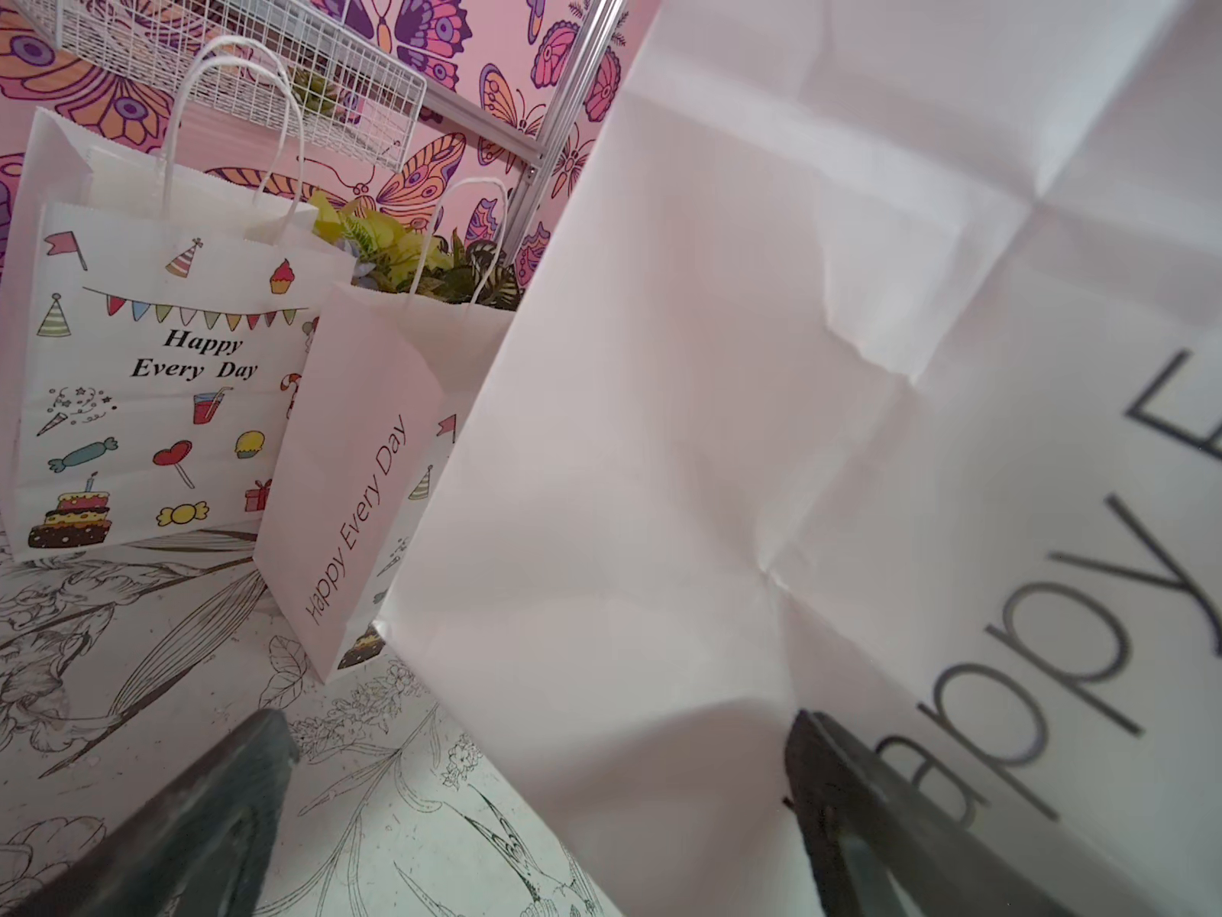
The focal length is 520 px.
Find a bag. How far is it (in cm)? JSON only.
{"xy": [153, 316], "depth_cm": 34.7}
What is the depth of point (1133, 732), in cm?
7.2
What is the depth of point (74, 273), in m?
0.300
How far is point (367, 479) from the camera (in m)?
0.378
